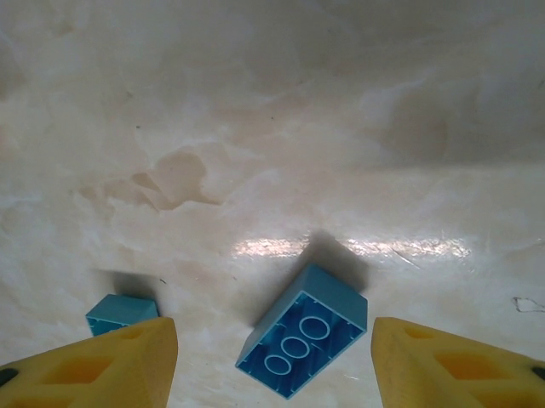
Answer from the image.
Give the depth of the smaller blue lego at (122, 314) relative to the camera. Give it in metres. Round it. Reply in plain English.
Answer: Roughly 0.18 m.
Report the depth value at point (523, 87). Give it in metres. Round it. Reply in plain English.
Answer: Maybe 0.11 m.
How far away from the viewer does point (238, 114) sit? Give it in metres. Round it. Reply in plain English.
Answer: Looks like 0.13 m.
